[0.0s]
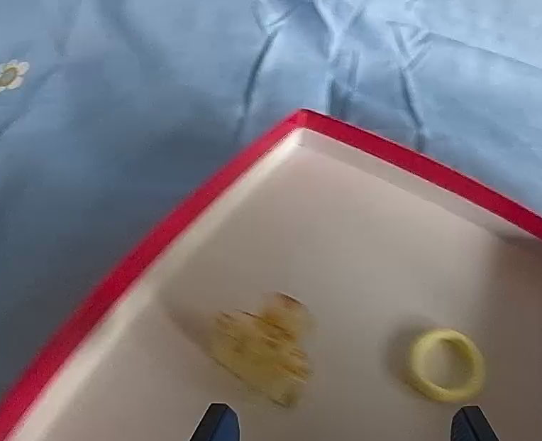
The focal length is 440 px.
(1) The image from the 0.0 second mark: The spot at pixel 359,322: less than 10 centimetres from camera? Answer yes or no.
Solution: no
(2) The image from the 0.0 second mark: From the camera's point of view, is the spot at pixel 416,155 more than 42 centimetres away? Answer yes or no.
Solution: no
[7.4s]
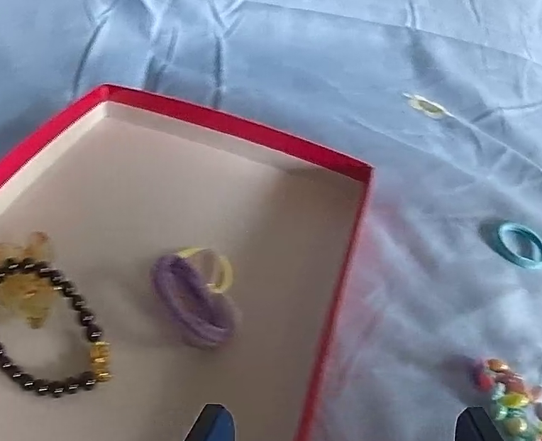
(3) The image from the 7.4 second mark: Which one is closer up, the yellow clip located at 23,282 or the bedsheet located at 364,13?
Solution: Should be the yellow clip.
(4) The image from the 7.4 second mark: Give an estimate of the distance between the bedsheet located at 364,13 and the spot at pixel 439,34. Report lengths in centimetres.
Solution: About 8.7 centimetres apart.
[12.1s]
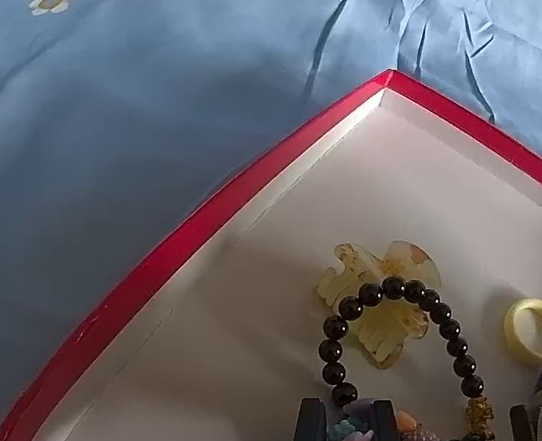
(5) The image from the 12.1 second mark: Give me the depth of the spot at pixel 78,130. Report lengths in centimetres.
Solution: It's 22.8 centimetres away.
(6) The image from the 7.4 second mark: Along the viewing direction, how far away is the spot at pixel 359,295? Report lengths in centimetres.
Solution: Approximately 23.5 centimetres.
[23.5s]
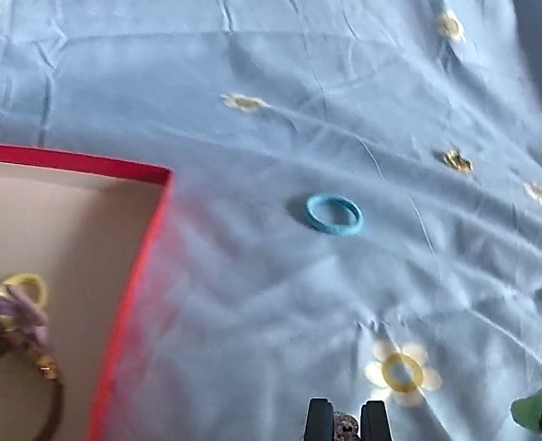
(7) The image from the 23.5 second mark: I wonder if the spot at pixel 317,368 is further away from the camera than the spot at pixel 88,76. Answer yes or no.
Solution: no
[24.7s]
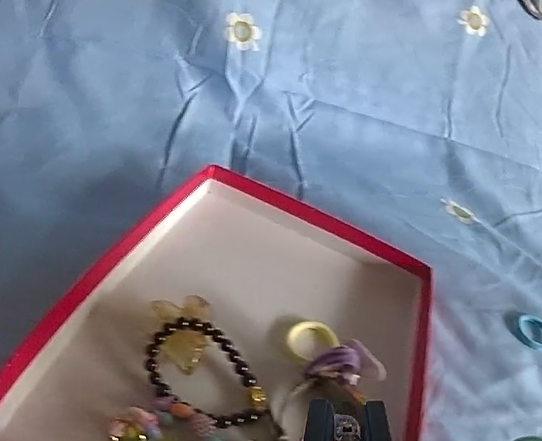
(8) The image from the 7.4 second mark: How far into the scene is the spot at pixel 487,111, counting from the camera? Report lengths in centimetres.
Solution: Estimated at 40.9 centimetres.
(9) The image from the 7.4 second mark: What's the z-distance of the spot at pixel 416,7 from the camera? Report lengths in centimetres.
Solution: Maybe 43.8 centimetres.
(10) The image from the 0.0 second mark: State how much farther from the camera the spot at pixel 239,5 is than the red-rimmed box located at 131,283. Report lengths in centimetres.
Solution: 19.1 centimetres behind.
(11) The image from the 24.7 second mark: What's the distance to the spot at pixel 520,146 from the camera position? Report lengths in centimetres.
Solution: I'd say 54.5 centimetres.
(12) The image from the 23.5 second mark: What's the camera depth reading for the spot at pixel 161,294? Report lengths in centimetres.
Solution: Close to 25.0 centimetres.
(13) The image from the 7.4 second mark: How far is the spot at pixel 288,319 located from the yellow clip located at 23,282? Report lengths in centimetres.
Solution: Best guess: 13.2 centimetres.
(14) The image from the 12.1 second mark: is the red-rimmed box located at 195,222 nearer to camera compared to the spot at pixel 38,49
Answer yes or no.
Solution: yes
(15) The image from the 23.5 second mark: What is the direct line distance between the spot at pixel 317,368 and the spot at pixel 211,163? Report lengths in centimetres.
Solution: Roughly 18.5 centimetres in a straight line.
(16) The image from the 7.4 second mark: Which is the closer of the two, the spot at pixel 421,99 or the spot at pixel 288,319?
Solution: Pretty sure it's the spot at pixel 288,319.
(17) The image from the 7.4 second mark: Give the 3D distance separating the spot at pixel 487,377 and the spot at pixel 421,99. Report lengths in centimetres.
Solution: Looks like 29.5 centimetres.
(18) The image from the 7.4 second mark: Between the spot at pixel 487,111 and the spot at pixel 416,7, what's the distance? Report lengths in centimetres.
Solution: Looks like 14.7 centimetres.
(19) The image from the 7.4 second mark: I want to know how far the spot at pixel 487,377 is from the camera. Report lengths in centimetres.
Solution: Roughly 19.2 centimetres from the viewpoint.
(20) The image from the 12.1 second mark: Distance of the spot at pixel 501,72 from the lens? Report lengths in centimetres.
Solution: Maybe 35.4 centimetres.
